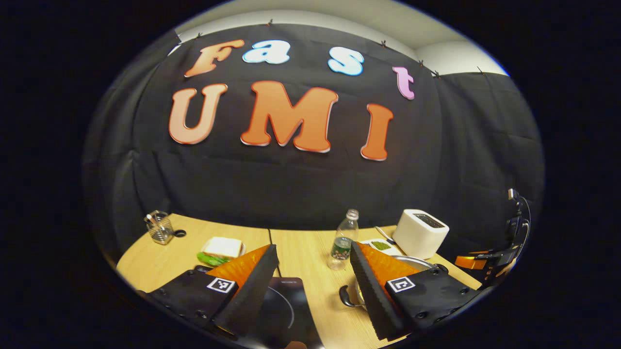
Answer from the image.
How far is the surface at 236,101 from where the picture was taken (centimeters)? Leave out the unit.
54.0
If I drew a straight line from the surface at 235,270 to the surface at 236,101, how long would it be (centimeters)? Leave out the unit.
69.0
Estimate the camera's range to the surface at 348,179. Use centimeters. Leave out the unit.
71.8
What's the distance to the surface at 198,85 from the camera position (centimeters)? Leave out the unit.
47.1
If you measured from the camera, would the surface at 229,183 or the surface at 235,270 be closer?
surface at 235,270
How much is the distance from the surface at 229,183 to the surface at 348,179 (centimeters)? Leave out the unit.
54.0
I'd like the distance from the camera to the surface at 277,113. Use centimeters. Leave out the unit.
58.7
